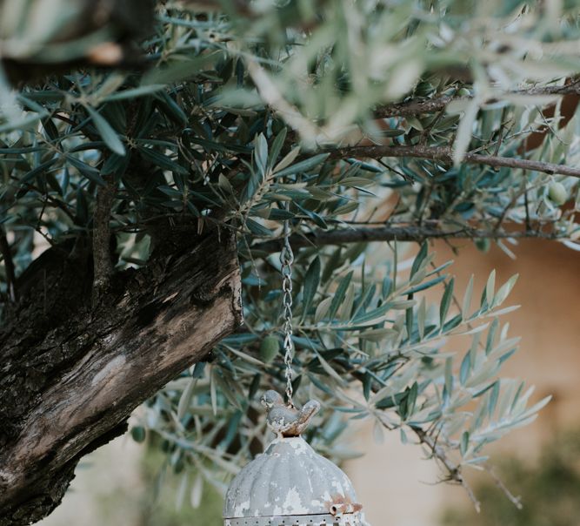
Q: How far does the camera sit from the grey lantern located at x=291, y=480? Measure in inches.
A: 45.0 inches.
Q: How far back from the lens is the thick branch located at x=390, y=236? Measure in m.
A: 1.437 meters.
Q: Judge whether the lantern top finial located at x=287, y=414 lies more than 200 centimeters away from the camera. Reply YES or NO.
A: NO.
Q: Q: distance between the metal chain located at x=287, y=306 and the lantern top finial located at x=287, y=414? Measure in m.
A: 0.117 meters.
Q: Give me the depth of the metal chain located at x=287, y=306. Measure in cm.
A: 123.7 centimeters.
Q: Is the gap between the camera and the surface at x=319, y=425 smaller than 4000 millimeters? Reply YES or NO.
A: YES.
